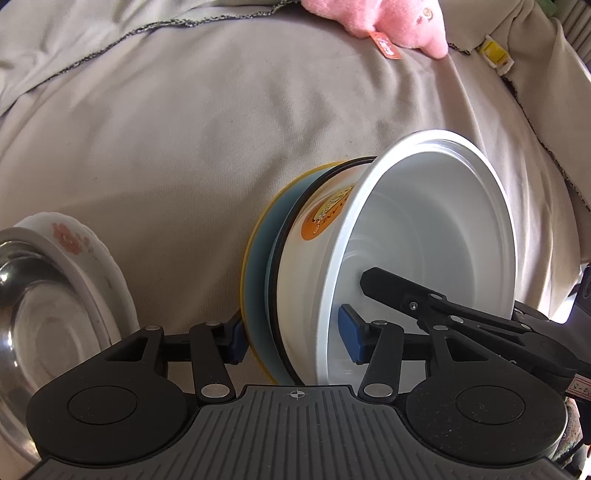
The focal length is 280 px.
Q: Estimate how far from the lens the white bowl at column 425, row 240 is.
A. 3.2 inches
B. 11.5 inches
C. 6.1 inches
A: C. 6.1 inches
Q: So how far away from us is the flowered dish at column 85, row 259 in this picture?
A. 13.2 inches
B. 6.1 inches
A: B. 6.1 inches
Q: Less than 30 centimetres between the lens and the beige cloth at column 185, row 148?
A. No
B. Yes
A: B. Yes
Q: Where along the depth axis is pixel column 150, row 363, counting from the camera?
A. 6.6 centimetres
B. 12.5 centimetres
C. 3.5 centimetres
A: A. 6.6 centimetres
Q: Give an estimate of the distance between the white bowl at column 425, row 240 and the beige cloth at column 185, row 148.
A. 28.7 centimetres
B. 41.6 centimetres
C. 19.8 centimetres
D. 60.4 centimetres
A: C. 19.8 centimetres
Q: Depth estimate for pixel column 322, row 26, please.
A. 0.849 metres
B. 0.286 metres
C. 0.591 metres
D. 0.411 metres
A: B. 0.286 metres
